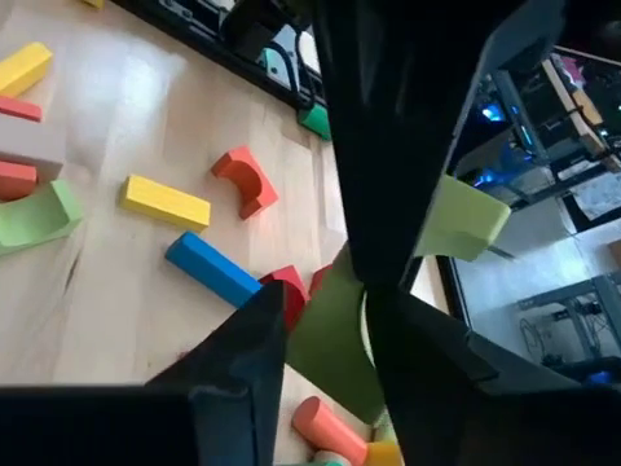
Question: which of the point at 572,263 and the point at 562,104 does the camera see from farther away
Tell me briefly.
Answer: Farther: the point at 572,263

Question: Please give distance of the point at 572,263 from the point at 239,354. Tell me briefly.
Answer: About 469.3 centimetres, straight-line.

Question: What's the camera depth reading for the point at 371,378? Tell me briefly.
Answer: 10.7 centimetres or so.

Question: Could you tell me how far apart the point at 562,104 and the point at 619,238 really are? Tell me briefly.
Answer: Just about 178.2 centimetres.

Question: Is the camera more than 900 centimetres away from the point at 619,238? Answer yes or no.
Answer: no

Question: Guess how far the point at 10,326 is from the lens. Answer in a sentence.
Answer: It's 23.4 centimetres away.

